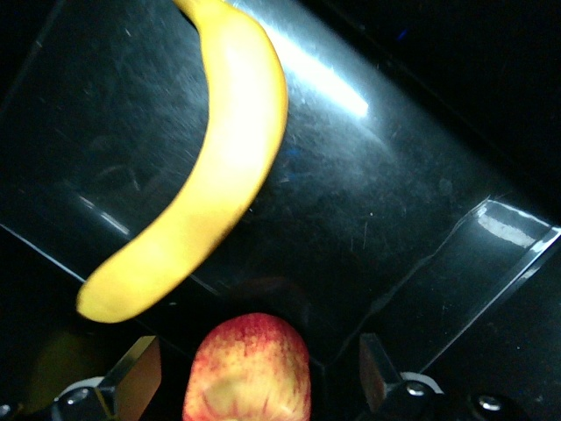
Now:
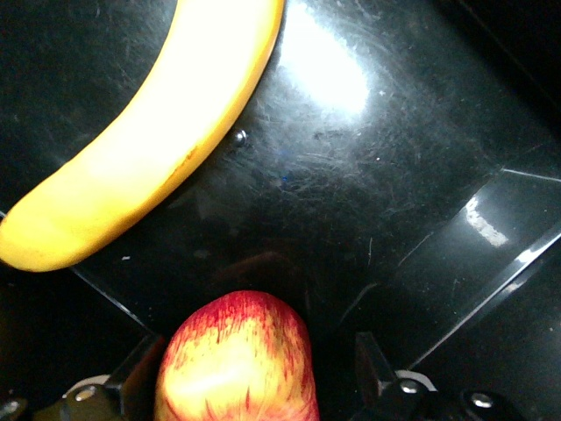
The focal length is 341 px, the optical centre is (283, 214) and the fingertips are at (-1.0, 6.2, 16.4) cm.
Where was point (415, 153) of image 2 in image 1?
[401, 208]
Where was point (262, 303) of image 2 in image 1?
[281, 329]
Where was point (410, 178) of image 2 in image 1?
[399, 227]
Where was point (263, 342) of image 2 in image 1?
[281, 363]
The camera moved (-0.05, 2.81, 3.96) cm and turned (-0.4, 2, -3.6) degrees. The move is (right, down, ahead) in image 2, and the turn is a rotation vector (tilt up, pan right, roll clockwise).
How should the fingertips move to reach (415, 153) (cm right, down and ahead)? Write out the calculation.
Same point in image 1: (401, 208)
Lens distortion: small
With the camera's turn undone = (401, 208) rotated by (0.4, -2, 3.6) degrees = (388, 213)
Disparity in y = 213 - 153 = 60 px
Pixels from centre = 213 - 214 = -1 px
Depth = (focal length * move down - pixels from centre * move ahead) / disparity = (341 * 2.81 - (-1) * 3.96) / 60 = (958.21 - (-3.96)) / 60 = 962.17 / 60 = 16.0 cm
Right of the camera = (x - centre x) * depth / focal length = (415 - 283) * 16.0 / 341 = 6.2 cm
Down from the camera = (y - centre y) * depth / focal length = (153 - 214) * 16.0 / 341 = -2.9 cm
From the fingertips = (right, down, depth) - fingertips = (6.2, -2.9, 16.0) - (-1.0, 6.2, 16.4) = (7.2, -9.1, -0.4) cm
Between the fingers? no
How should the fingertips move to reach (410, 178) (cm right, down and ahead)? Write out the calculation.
Same point in image 1: (399, 227)
Lens distortion: small
With the camera's turn undone = (399, 227) rotated by (0.4, -2, 3.6) degrees = (385, 231)
Disparity in y = 231 - 178 = 53 px
Pixels from centre = 231 - 214 = 17 px
Depth = (focal length * move down - pixels from centre * move ahead) / disparity = (341 * 2.81 - 17 * 3.96) / 53 = (958.21 - 67.32) / 53 = 890.89 / 53 = 16.8 cm
Right of the camera = (x - centre x) * depth / focal length = (410 - 283) * 16.8 / 341 = 6.3 cm
Down from the camera = (y - centre y) * depth / focal length = (178 - 214) * 16.8 / 341 = -1.8 cm
From the fingertips = (right, down, depth) - fingertips = (6.3, -1.8, 16.8) - (-1.0, 6.2, 16.4) = (7.3, -8.0, 0.4) cm
Between the fingers? no
